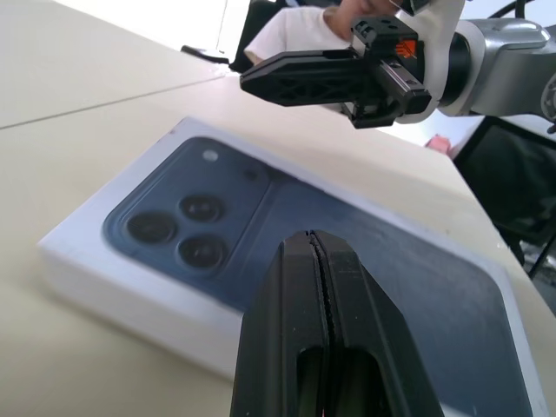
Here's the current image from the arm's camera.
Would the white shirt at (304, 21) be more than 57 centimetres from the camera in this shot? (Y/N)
Y.
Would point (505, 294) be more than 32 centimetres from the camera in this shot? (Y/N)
N.
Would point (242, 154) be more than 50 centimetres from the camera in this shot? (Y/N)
N.
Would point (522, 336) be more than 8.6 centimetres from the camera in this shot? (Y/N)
Y.
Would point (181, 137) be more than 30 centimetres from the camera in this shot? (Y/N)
N.
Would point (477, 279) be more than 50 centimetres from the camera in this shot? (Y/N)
N.
